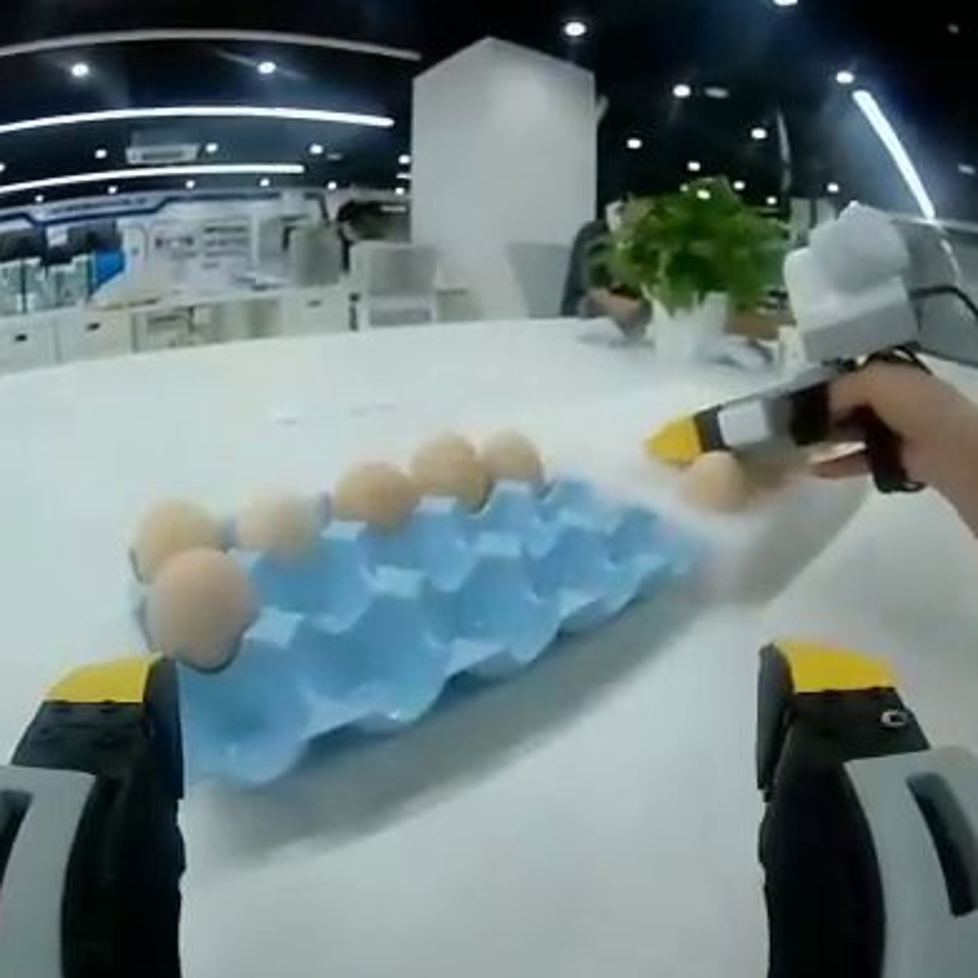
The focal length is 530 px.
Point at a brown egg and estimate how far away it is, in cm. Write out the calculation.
Pixel: (377, 495)
Edge pixels: (338, 484), (414, 504)
Apparent span = sqrt((414 - 338)^2 + (504 - 484)^2) = 79 px
Real span ≈ 3.6 cm
Depth = focal length * real span / apparent span = 530 * 3.6 / 79 = 24.2 cm
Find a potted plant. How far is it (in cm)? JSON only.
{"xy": [700, 252], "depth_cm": 79.3}
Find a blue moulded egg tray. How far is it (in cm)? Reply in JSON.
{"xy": [372, 620], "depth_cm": 17.6}
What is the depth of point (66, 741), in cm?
6.0
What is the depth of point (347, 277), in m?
3.438
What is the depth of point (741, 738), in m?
0.147
